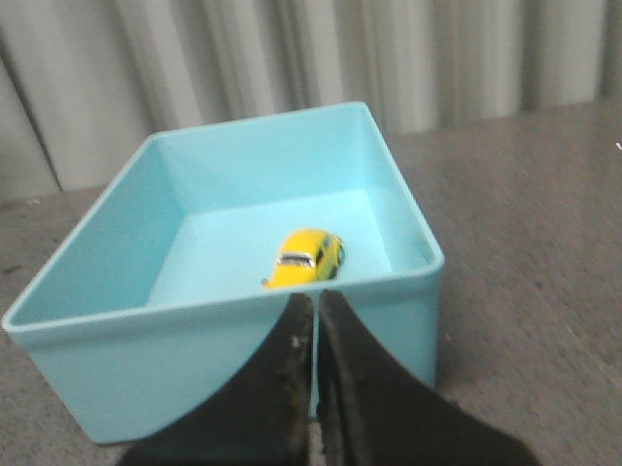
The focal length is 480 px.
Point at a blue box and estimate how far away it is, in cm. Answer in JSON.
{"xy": [195, 242], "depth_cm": 51.6}
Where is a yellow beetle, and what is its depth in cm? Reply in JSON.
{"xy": [309, 256], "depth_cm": 39.6}
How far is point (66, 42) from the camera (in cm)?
61.8
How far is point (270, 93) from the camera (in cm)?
68.5
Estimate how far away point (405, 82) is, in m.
0.704
